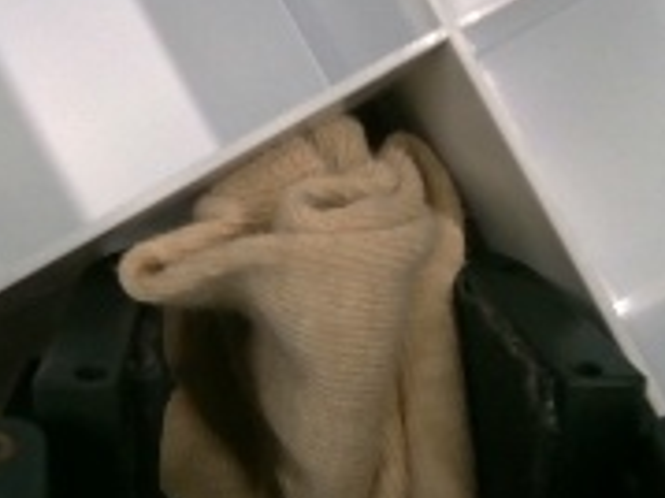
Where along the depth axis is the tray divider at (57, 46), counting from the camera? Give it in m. 0.130 meters
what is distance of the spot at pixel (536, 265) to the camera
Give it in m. 0.085 meters
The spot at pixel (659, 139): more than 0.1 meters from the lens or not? yes
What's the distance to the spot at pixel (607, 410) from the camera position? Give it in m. 0.067 meters
